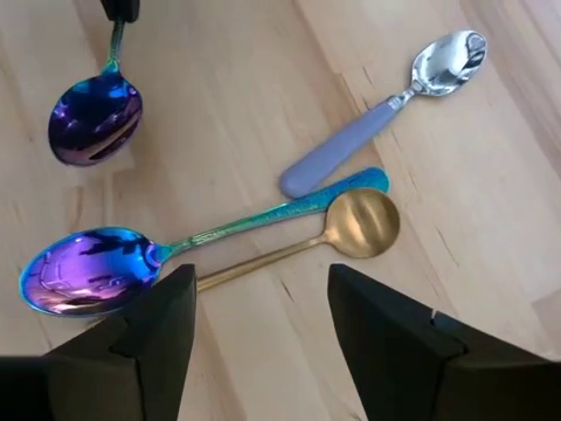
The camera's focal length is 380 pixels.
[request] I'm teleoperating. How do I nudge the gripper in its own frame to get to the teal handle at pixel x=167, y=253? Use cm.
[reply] left 4.5; down 3.7; forward 8.9
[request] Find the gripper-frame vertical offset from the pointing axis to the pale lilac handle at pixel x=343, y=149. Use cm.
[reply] up 1.2
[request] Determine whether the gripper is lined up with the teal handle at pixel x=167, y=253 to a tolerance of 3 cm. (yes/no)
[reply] no
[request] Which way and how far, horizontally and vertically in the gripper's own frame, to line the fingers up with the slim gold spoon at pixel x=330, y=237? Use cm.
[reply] right 4.5; down 3.4
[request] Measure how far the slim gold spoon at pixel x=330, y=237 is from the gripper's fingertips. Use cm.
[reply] 11.6
